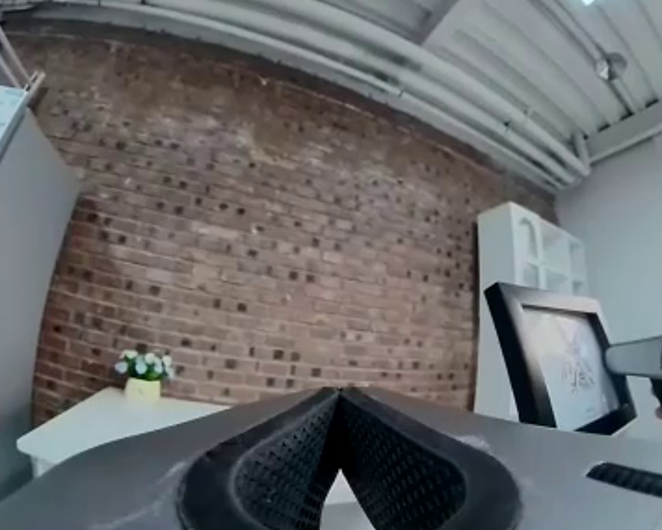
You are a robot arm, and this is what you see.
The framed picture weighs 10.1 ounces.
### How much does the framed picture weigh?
The framed picture weighs 10.1 ounces.

### What's the depth of the spot at column 88, row 227 in this frame? A rough figure will do.
946 mm

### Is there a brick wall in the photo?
Yes

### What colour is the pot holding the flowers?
Pale yellow

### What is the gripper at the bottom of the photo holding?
Nothing

### Compare the depth of the spot at column 242, row 222 and the spot located at column 112, row 415; which is closer to the camera?
The spot located at column 112, row 415

